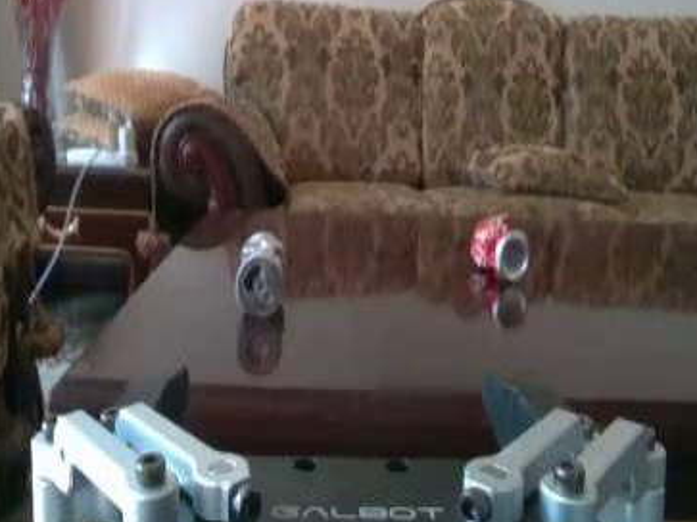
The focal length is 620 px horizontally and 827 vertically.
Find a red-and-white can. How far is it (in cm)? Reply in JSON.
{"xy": [500, 246], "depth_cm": 88.6}
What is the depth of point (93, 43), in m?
2.689
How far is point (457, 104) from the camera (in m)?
2.352
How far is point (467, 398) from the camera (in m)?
0.568
